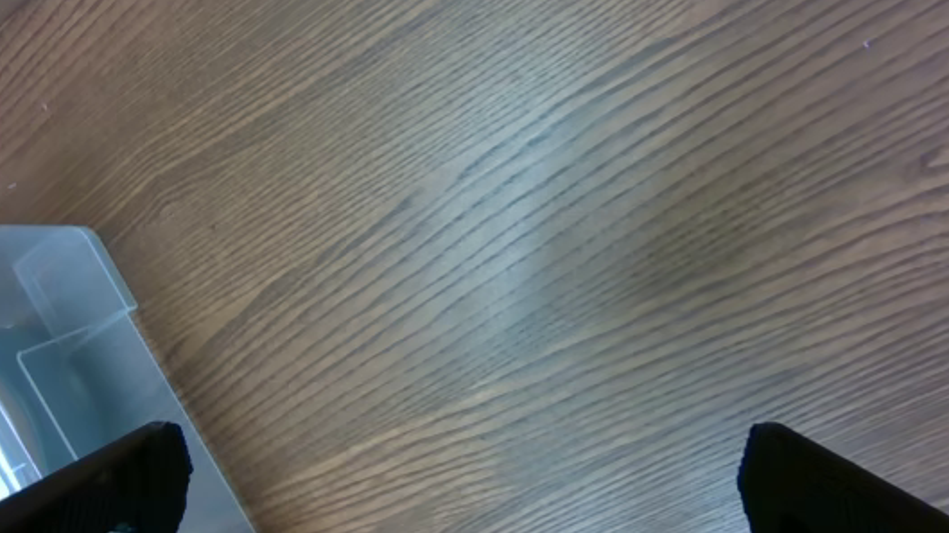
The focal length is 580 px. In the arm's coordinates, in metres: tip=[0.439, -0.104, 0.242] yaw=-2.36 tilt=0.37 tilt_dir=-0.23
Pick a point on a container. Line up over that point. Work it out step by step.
Container: at (13, 300)
Going straight down, the gripper lands at: (544, 253)
Gap right in the image ≈ -0.321 m
Gap up in the image ≈ -0.032 m
Image right, in the arm's axes = (cos(yaw), sin(yaw)) = (cos(-2.36), sin(-2.36)) = (-0.710, -0.704)
Image up, in the arm's axes = (-sin(yaw), cos(yaw)) = (0.704, -0.710)
Move = gap right × image right + gap up × image up = -0.321 × (-0.710, -0.704) + (-0.032) × (0.704, -0.710) = (0.205, 0.249) m
Target = tip + move = (0.439, -0.104) + (0.205, 0.249) = (0.644, 0.145) m
Length of the move = √(0.205² + 0.249²) = 0.323 m
Already lined up (within 0.02 m)? 0.323 ≥ 0.02, so no
